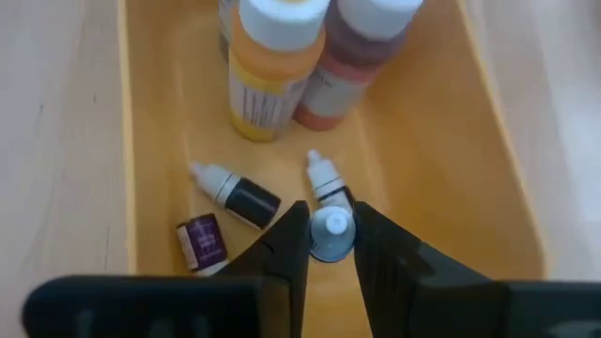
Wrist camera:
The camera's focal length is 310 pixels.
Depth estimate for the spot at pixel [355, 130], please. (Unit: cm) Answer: 17.9
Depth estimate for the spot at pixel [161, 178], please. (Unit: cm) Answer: 13.9
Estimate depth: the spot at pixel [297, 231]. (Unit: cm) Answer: 8.0
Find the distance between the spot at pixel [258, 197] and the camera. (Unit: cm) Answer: 14.4
